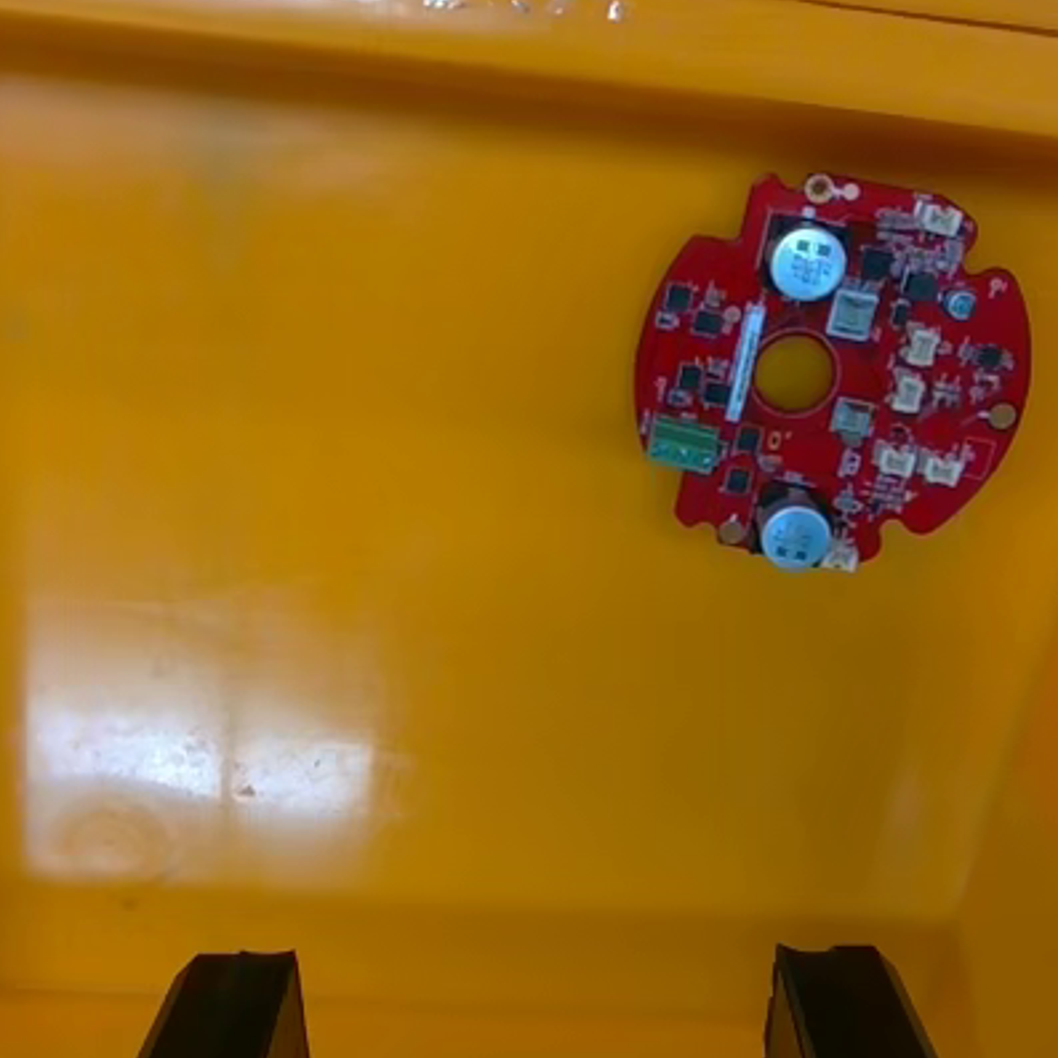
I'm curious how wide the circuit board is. Roughly 9.1cm.
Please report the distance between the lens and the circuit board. Roughly 24.3cm.
